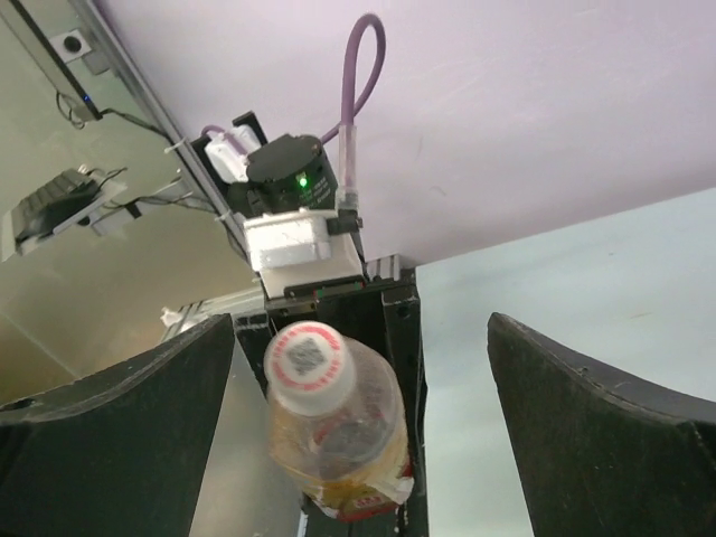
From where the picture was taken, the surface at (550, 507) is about 10 cm away.
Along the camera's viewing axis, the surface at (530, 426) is 11 cm out.
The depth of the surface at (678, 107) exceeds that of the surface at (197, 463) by 59 cm.
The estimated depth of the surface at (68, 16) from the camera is 68 cm.
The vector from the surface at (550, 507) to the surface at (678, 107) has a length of 84 cm.
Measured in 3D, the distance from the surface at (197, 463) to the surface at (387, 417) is 9 cm.
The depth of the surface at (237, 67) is 72 cm.
